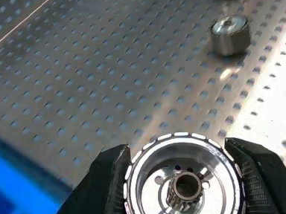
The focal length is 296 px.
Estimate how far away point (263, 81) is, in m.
0.258
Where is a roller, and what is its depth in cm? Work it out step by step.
Location: (184, 193)
Endpoints: (125, 208), (241, 184)
Span in the image = √((241 − 125)² + (208 − 184)²) = 118 px
True span ≈ 3.6 cm
Distance = focal length × true span / span in the image = 296 × 3.6 / 118 = 9.0 cm
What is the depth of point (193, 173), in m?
0.090
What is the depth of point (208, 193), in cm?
9.2
